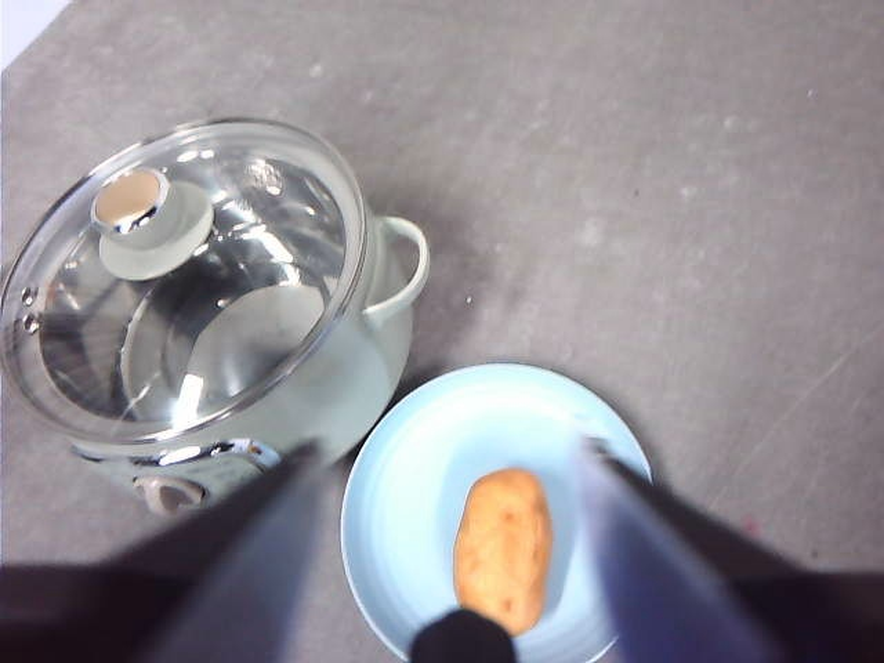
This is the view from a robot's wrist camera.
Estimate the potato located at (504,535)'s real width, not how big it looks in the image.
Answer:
0.053 metres
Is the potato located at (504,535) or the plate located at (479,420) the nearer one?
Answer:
the potato
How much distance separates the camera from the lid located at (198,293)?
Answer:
0.505 metres
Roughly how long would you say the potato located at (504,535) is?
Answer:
0.083 metres
